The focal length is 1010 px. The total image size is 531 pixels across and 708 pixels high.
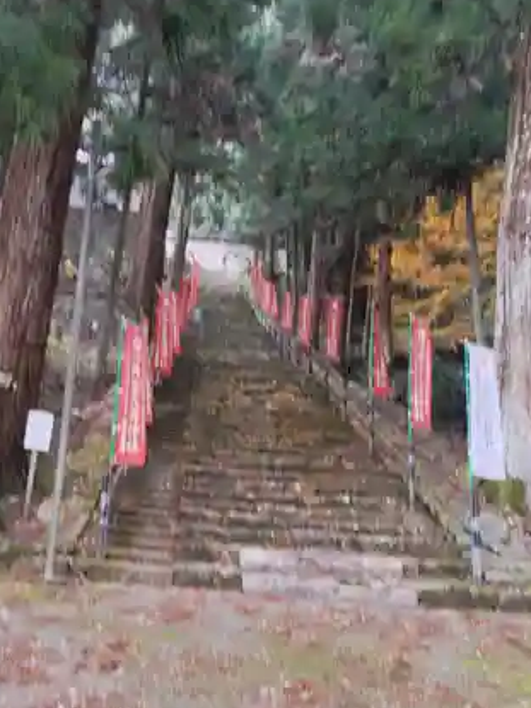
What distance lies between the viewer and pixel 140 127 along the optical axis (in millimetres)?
11171

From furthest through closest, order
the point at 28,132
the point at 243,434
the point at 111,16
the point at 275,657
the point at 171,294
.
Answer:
the point at 171,294 > the point at 243,434 > the point at 111,16 > the point at 28,132 > the point at 275,657

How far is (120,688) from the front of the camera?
5052 mm

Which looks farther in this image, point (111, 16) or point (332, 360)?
point (332, 360)

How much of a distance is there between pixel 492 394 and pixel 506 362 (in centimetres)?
174

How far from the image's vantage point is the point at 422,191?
45.9 feet

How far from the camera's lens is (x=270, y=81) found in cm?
1506

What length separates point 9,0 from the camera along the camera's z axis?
25.9 ft

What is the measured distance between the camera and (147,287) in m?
17.6

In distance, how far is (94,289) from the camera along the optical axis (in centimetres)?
2364

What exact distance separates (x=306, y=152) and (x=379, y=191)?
1.22 m

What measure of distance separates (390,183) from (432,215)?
183 cm

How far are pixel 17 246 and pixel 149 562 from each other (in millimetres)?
3112

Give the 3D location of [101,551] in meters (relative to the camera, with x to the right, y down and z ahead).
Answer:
(-1.37, 1.65, 8.44)

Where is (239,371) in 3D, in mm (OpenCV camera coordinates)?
(-472, 305, 18396)

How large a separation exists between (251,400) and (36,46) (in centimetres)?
922

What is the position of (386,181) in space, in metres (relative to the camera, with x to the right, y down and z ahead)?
(1.68, -2.40, 13.98)

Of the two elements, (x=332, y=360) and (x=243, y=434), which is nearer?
(x=243, y=434)

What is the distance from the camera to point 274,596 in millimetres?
7718

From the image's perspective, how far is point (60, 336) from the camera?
18.9m

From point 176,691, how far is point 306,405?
35.1 feet

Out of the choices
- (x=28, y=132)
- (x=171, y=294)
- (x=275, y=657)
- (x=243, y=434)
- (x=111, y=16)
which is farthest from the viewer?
(x=171, y=294)

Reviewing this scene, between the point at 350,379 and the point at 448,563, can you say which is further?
the point at 350,379
